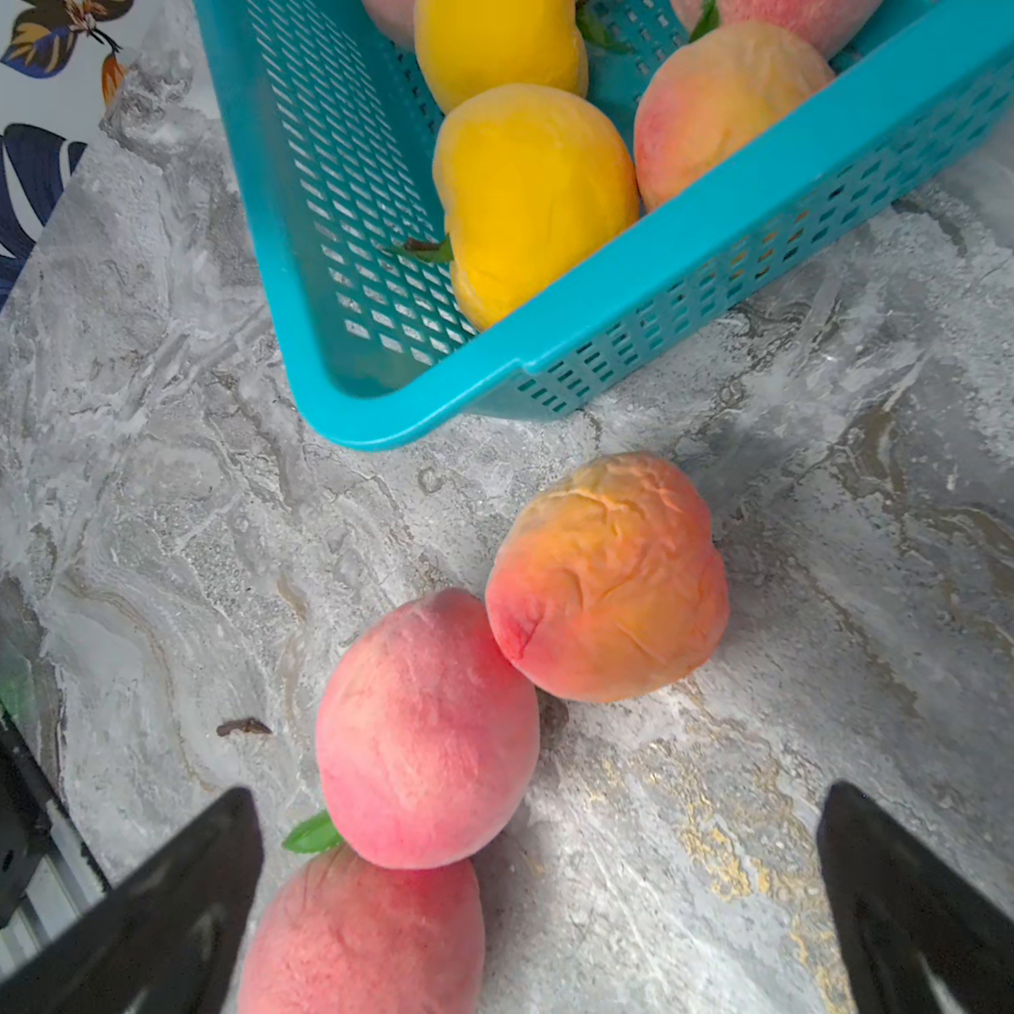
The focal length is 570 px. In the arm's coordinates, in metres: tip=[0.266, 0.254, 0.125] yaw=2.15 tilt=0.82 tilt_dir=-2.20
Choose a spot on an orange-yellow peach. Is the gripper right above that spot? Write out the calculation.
Orange-yellow peach: pixel (607, 589)
Where the gripper would land: (667, 747)
Error right in the picture ≈ -0.003 m
Error up in the picture ≈ 0.043 m
Picture right, in the arm's axes = (cos(yaw), sin(yaw)) = (cos(2.15), sin(2.15)) = (-0.547, 0.837)
Picture up, in the arm's axes = (-sin(yaw), cos(yaw)) = (-0.837, -0.547)
Move = error right × picture right + error up × picture up = -0.003 × (-0.547, 0.837) + 0.043 × (-0.837, -0.547) = (-0.034, -0.026) m
New position = tip + move = (0.266, 0.254) + (-0.034, -0.026) = (0.232, 0.228) m
Length of the move = √((-0.034)² + (-0.026)²) = 0.043 m
Lined up (within 0.02 m)? 0.043 ≥ 0.02, so no
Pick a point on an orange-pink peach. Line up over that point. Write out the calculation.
Orange-pink peach: pixel (427, 716)
Where the gripper would land: (667, 747)
Error right in the picture ≈ -0.054 m
Error up in the picture ≈ 0.012 m
Picture right, in the arm's axes = (cos(yaw), sin(yaw)) = (cos(2.15), sin(2.15)) = (-0.547, 0.837)
Picture up, in the arm's axes = (-sin(yaw), cos(yaw)) = (-0.837, -0.547)
Move = error right × picture right + error up × picture up = -0.054 × (-0.547, 0.837) + 0.012 × (-0.837, -0.547) = (0.019, -0.052) m
New position = tip + move = (0.266, 0.254) + (0.019, -0.052) = (0.285, 0.202) m
Length of the move = √(0.019² + (-0.052)²) = 0.055 m
Already lined up (within 0.02 m)? 0.055 ≥ 0.02, so no
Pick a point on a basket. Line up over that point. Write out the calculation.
Basket: pixel (330, 114)
Where the gripper would land: (667, 747)
Error right in the picture ≈ -0.121 m
Error up in the picture ≈ 0.241 m
Picture right, in the arm's axes = (cos(yaw), sin(yaw)) = (cos(2.15), sin(2.15)) = (-0.547, 0.837)
Picture up, in the arm's axes = (-sin(yaw), cos(yaw)) = (-0.837, -0.547)
Move = error right × picture right + error up × picture up = -0.121 × (-0.547, 0.837) + 0.241 × (-0.837, -0.547) = (-0.136, -0.233) m
New position = tip + move = (0.266, 0.254) + (-0.136, -0.233) = (0.130, 0.021) m
Length of the move = √((-0.136)² + (-0.233)²) = 0.270 m
Already lined up (within 0.02 m)? 0.270 ≥ 0.02, so no
